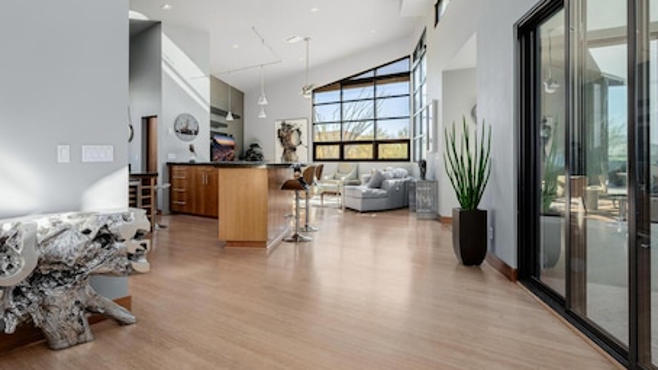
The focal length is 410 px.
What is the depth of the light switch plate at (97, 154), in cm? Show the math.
Opposite edges: (81, 153), (114, 153)
Actual size: about 21.0 cm
Size in the image = 114 - 81 = 33 px
Distance = focal length * actual size / size in the image = 410 * 21.0 / 33 = 260.9 cm
